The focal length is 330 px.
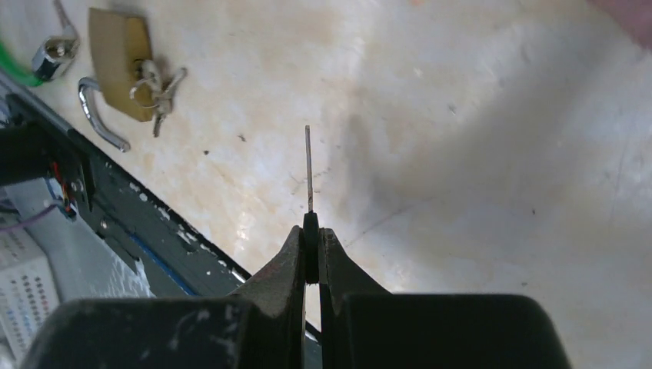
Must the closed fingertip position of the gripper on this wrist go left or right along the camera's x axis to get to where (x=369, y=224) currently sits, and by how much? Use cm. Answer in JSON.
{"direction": "right", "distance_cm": 2.5}

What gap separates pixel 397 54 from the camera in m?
0.125

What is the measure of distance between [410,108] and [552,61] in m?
0.047

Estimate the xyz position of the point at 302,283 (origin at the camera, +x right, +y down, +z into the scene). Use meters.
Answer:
(-0.006, 0.025, 0.085)

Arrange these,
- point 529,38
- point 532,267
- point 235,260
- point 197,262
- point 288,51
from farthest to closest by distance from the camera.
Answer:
1. point 197,262
2. point 235,260
3. point 288,51
4. point 532,267
5. point 529,38

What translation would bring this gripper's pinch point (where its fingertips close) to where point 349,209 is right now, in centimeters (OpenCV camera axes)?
(1.5, -0.9, 1.4)

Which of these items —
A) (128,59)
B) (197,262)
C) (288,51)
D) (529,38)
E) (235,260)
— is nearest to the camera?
(529,38)

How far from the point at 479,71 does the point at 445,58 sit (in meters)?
0.013

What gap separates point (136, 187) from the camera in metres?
0.299

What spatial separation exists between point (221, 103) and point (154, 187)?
12.9 cm

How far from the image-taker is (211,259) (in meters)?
0.256

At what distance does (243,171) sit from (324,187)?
2.39 inches

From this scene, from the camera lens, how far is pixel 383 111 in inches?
5.36

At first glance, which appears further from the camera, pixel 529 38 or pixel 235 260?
pixel 235 260

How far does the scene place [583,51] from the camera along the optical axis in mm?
94

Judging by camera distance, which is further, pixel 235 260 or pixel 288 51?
pixel 235 260

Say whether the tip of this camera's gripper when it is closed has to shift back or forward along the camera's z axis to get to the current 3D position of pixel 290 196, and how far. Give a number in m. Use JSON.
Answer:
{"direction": "forward", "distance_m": 0.036}

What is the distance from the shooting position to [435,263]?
0.475 ft

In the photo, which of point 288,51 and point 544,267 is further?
point 288,51

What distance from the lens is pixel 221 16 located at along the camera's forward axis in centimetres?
17.1

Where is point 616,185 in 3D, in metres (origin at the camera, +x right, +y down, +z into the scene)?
(0.088, 0.000, 0.099)

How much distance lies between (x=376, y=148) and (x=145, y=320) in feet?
0.400

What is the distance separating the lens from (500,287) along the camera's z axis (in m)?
0.131

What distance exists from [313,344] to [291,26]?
0.431 feet

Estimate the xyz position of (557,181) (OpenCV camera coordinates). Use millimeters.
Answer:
(76, -2, 108)

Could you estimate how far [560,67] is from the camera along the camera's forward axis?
0.322ft

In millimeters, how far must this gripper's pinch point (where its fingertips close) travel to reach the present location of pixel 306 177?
35
